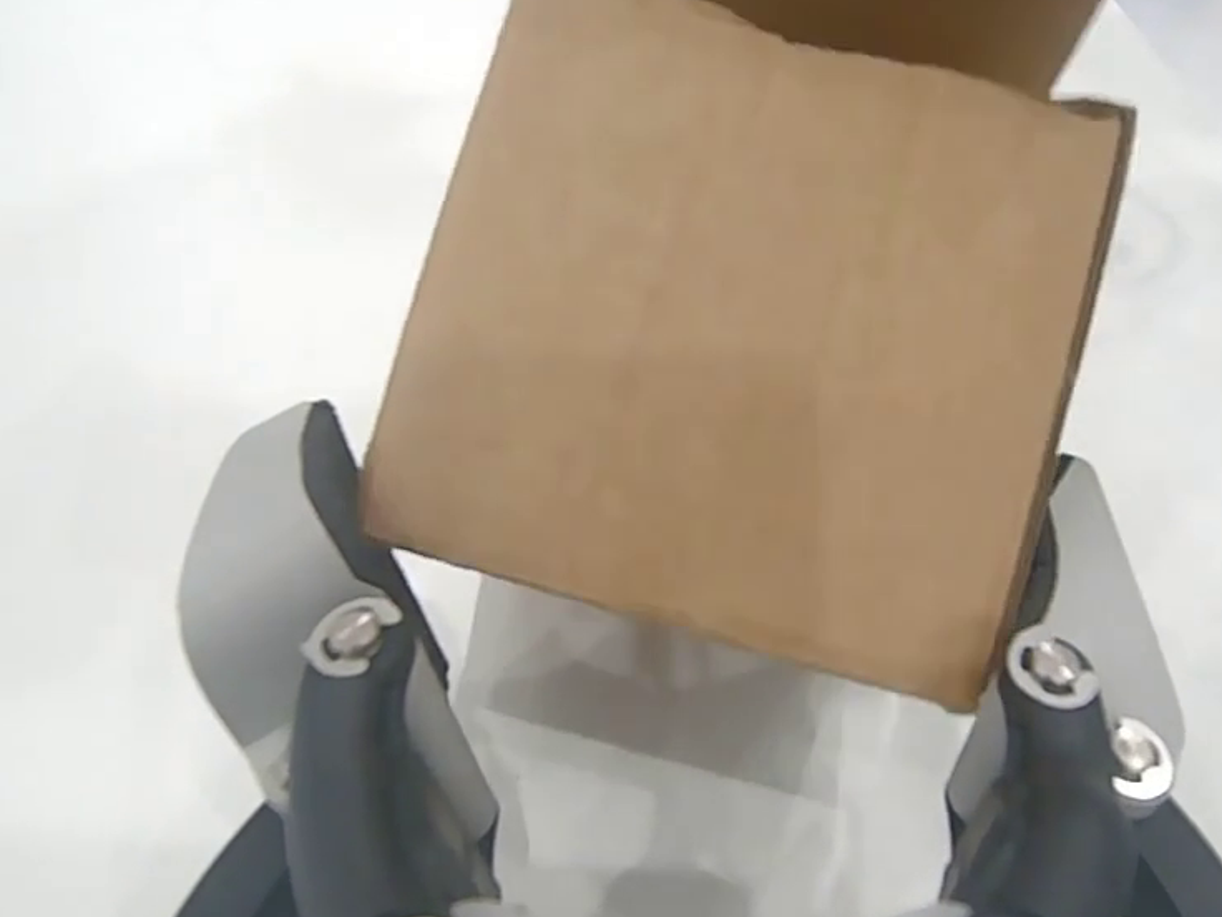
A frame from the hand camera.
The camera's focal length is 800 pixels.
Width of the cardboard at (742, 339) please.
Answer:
8.3 centimeters
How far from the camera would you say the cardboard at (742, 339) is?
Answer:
10.0 centimeters
